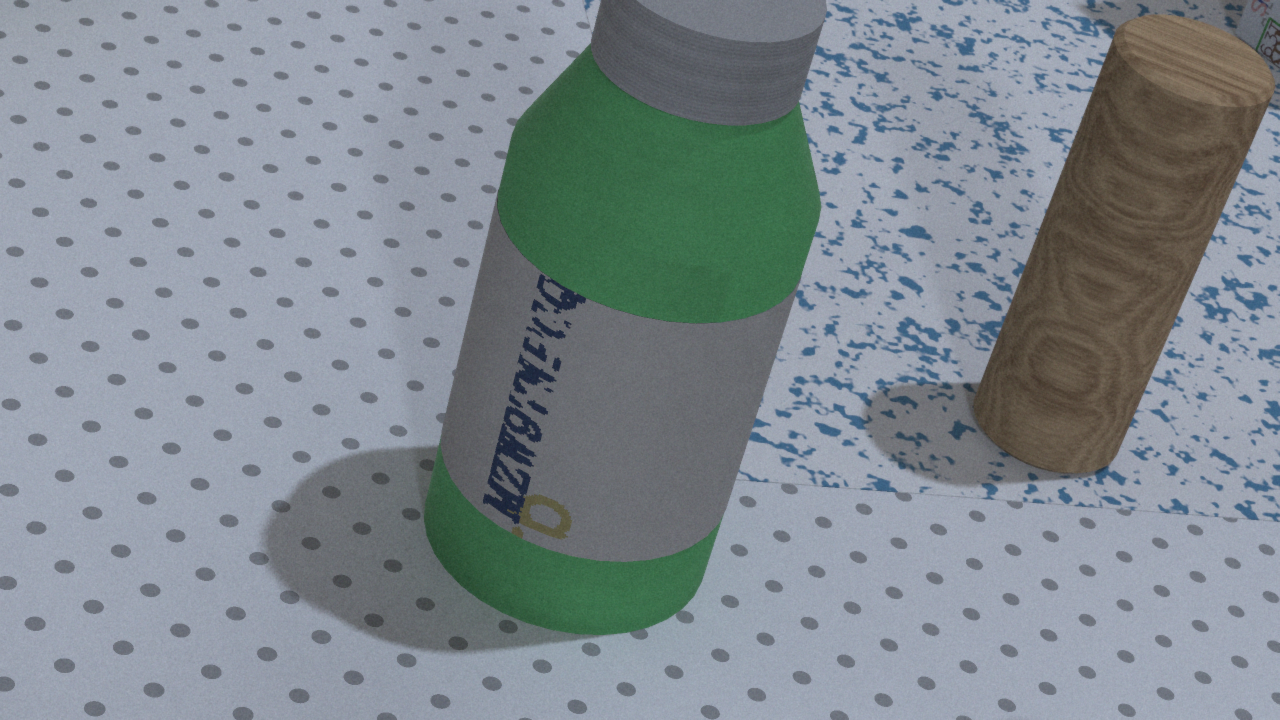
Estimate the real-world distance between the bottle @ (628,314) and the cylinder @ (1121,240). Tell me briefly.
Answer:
Just about 0.105 m.
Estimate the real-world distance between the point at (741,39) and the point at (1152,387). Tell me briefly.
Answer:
Just about 0.169 m.
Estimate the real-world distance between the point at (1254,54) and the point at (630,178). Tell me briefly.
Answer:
Just about 0.126 m.
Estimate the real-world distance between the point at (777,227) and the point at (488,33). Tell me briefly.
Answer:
Just about 0.186 m.
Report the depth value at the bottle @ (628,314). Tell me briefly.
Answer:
I'd say 0.356 m.
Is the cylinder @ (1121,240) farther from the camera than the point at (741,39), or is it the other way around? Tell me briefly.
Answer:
My answer is the cylinder @ (1121,240).
